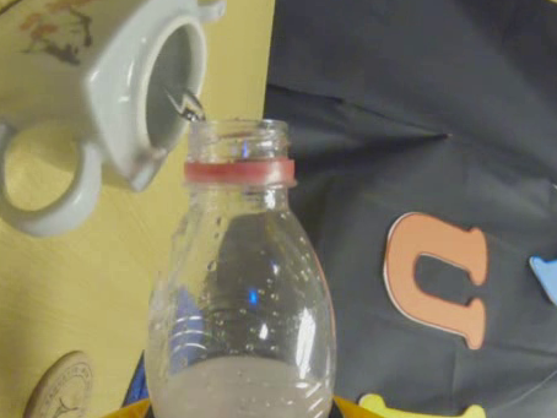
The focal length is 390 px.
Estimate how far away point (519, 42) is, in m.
0.768
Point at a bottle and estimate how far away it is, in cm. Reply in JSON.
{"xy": [238, 358], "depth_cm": 10.0}
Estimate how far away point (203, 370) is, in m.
0.102
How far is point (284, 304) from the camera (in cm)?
10.3
